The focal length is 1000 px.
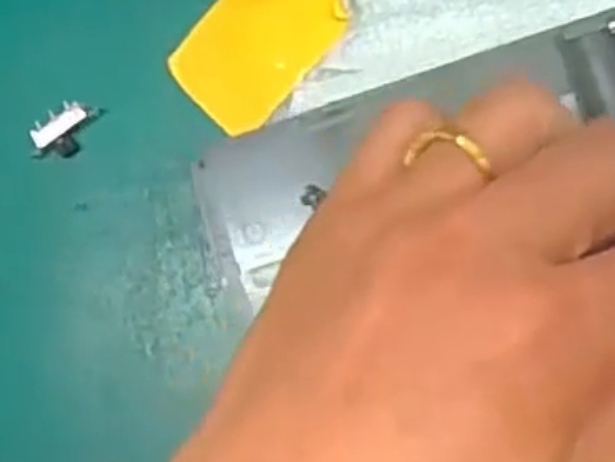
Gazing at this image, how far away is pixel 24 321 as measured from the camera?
37.8 cm

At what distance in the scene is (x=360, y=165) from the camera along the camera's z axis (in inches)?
8.35

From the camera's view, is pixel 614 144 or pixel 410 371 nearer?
pixel 410 371

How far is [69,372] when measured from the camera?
384 mm

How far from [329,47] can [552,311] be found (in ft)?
0.412

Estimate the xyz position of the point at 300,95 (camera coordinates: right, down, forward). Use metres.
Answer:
(-0.002, -0.036, 0.269)

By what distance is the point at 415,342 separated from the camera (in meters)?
0.168

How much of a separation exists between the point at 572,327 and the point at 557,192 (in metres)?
0.032

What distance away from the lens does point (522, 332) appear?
0.533 feet

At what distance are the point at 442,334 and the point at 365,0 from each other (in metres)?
0.127

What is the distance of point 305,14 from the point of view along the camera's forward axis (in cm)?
27.1

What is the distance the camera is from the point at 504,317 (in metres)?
0.164

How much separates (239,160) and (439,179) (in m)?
0.089

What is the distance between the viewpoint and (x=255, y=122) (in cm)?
27.4

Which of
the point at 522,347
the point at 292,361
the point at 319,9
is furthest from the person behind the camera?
the point at 319,9

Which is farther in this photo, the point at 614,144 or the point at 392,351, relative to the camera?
the point at 614,144

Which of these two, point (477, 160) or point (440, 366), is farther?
point (477, 160)

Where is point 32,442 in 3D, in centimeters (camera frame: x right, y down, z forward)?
(-10.2, 7.8, 37.6)

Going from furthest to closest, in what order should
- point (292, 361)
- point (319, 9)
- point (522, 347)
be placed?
1. point (319, 9)
2. point (292, 361)
3. point (522, 347)

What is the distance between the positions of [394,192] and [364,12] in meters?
0.083

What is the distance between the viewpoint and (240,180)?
272 millimetres

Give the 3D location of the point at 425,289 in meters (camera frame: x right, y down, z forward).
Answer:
(0.020, 0.010, 0.170)
